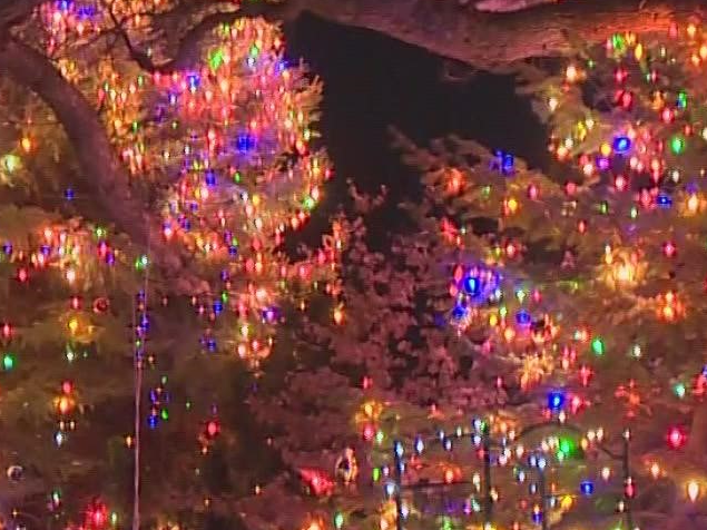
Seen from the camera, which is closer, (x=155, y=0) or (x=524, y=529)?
(x=524, y=529)

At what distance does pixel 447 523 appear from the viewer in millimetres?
12721

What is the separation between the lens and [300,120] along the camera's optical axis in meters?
18.1

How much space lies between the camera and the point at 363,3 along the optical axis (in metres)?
11.3

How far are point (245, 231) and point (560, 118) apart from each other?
4.98m

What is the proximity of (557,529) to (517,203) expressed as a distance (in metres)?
2.37

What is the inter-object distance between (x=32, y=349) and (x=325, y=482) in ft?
11.9

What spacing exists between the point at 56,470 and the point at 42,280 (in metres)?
1.78

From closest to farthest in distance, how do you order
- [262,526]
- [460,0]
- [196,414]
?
[460,0]
[262,526]
[196,414]

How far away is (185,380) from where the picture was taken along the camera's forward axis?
18693 millimetres

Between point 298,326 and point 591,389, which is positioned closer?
point 591,389

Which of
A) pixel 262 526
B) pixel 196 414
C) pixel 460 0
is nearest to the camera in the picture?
pixel 460 0

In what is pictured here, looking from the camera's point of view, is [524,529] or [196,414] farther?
[196,414]

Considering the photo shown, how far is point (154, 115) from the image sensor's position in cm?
1750

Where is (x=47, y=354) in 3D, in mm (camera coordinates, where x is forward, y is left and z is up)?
(17743, 2818, -835)

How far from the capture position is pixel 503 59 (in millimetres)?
11900

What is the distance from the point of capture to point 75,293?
1755 cm

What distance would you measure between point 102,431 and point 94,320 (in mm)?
1953

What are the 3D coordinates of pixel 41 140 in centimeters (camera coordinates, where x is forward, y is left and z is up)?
(1740, 279, 111)

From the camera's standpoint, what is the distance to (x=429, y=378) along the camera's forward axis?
51.1 ft

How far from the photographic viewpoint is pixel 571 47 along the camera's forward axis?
12007 mm

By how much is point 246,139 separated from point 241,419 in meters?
3.18

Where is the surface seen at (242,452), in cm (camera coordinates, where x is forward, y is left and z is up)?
(1927, 112, -190)
